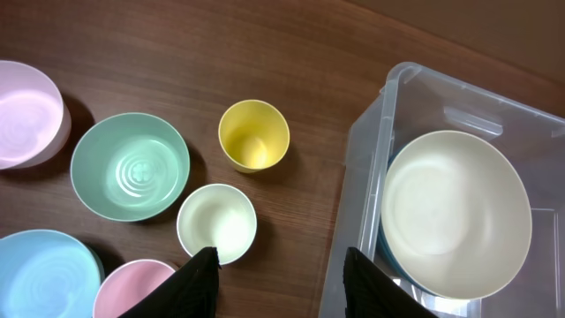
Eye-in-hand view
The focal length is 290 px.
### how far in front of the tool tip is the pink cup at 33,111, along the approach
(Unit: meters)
0.263 meters

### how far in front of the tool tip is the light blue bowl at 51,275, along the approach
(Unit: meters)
0.151 meters

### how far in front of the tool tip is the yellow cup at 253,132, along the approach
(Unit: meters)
0.288 meters

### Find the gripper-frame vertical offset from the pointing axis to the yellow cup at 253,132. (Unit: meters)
0.064 meters down

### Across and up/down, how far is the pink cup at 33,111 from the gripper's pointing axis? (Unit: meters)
0.303 meters left and 0.027 meters down

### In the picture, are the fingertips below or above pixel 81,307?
above

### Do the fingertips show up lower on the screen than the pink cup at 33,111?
yes

